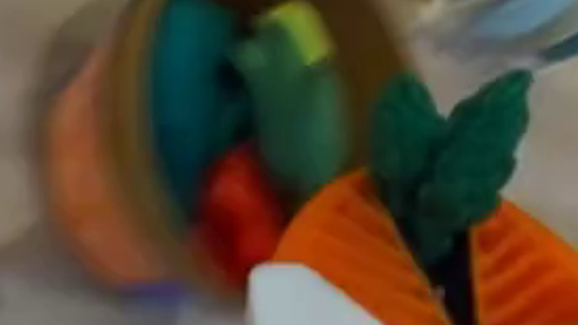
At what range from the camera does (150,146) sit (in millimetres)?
241

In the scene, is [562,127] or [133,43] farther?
[562,127]

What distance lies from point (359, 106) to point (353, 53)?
2.4cm

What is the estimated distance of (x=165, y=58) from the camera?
0.874 feet

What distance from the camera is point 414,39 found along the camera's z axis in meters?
0.50

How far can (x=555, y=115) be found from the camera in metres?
0.59

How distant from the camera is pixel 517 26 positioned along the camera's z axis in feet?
1.51

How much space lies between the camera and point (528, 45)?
1.514ft

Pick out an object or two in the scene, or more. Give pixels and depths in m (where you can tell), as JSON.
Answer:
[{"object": "vegetable", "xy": [448, 148]}, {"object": "bucket", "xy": [182, 108], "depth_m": 0.268}]

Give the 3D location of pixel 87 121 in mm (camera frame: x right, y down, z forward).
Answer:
(-72, -15, 270)

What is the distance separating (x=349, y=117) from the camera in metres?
0.34

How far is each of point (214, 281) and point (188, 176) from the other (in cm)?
5.0

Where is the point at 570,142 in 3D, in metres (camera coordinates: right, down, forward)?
(0.208, -0.014, 0.594)

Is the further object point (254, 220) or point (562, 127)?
point (562, 127)

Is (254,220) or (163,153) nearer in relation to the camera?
(163,153)

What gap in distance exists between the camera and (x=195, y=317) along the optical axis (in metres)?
0.35

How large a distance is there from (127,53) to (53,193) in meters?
0.09

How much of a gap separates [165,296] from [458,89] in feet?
0.85
